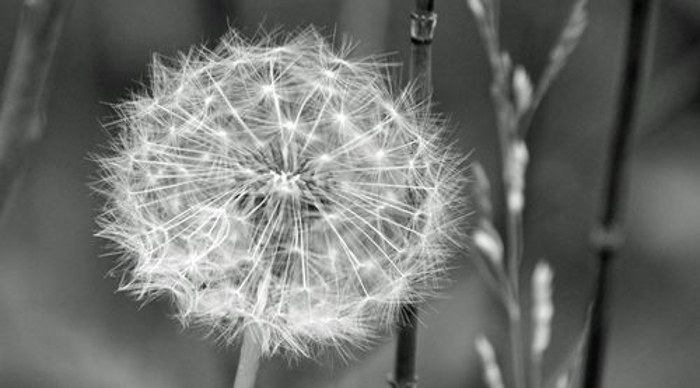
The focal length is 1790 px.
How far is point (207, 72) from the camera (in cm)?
22.7
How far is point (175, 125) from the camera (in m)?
0.226
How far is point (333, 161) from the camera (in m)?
0.215
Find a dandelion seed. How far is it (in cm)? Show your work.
Position in the image: (279, 195)
Endpoints: (100, 158), (455, 229)
Size in pixels = √((455 - 100)² + (229 - 158)²) = 362 px
Actual size ≈ 4.4 cm
Distance from the camera = focal length × actual size / size in pixels = 1790 × 4.4 / 362 = 21.8 cm
